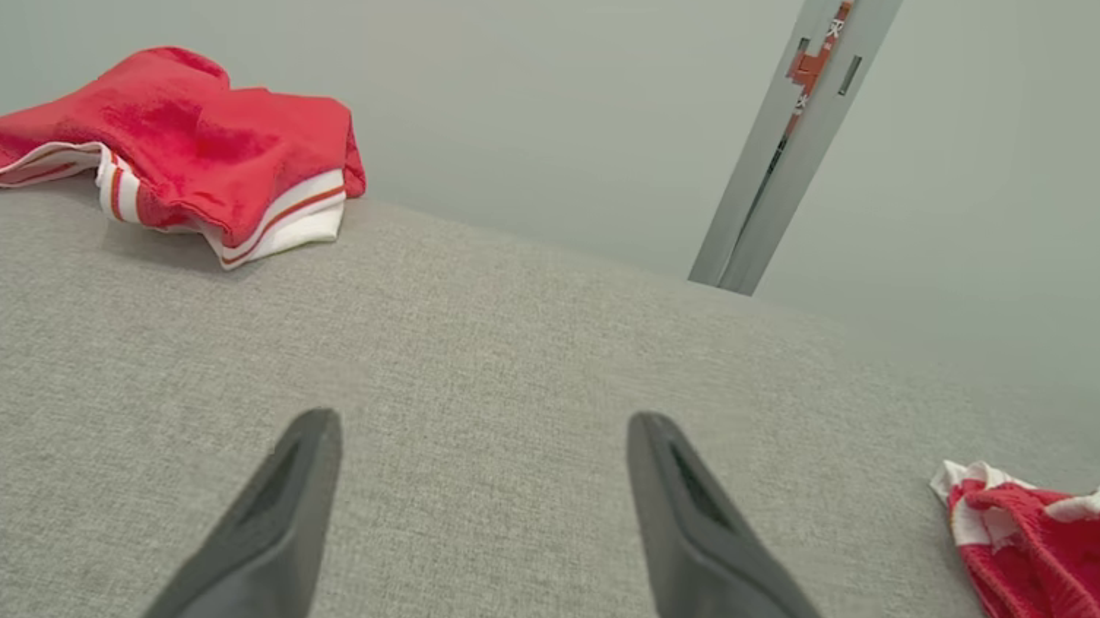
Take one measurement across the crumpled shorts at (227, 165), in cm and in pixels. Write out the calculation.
Physical span ≈ 18.6 cm
Edge pixels: (37, 105), (345, 202)
Span in the image = sqrt((345 - 37)^2 + (202 - 105)^2) = 323 px
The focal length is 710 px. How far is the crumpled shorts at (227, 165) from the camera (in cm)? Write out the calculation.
Depth = focal length * physical span / span in the image = 710 * 18.6 / 323 = 40.9 cm
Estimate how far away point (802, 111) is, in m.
0.677
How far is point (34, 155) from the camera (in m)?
0.385
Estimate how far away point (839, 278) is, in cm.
75.7
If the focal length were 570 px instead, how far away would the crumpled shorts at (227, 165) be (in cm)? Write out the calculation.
Depth = focal length * physical span / span in the image = 570 * 18.6 / 323 = 32.8 cm
